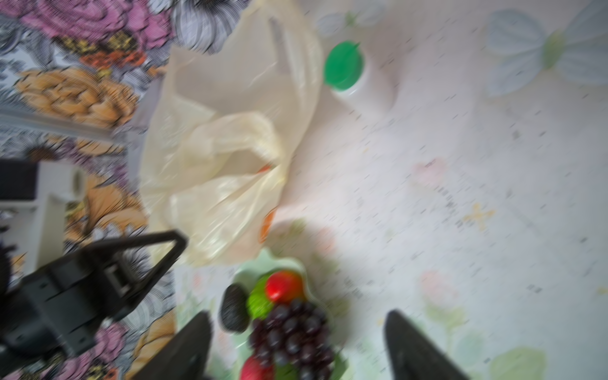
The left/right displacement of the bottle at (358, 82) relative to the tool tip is 67 millimetres to the right.
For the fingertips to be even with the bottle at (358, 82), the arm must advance 188 millimetres.
